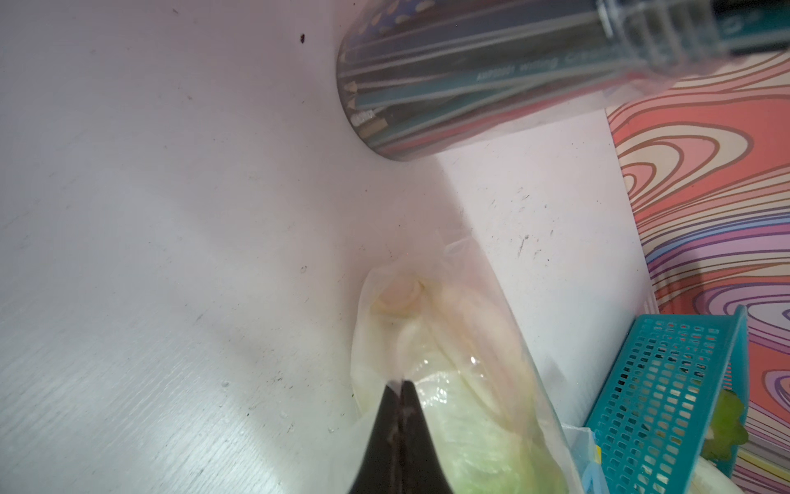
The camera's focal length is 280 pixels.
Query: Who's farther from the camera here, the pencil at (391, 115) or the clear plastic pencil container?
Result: pencil
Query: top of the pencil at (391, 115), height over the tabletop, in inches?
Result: 2.5
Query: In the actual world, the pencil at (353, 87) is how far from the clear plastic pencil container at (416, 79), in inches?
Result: 1.9
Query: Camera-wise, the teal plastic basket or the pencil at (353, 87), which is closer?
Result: pencil
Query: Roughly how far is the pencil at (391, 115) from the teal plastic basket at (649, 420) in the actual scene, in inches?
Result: 17.4
